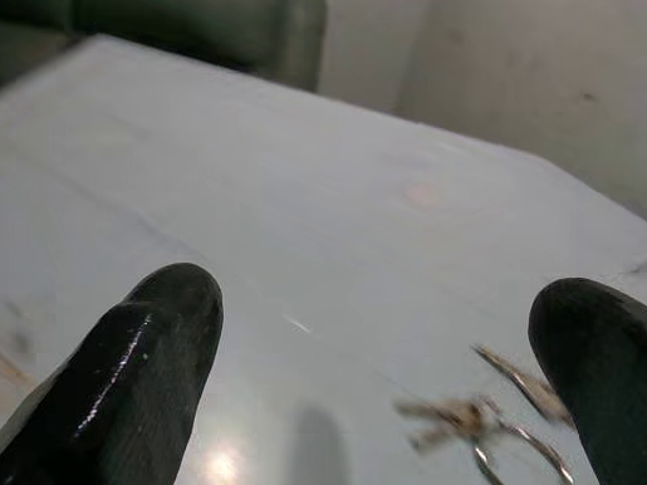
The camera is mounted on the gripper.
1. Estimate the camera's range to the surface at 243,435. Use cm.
18.8
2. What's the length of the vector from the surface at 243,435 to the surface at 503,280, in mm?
254
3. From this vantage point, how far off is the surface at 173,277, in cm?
9.2
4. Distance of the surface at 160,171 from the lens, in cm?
37.7
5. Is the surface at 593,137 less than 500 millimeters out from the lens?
no
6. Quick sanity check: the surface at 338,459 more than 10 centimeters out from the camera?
yes
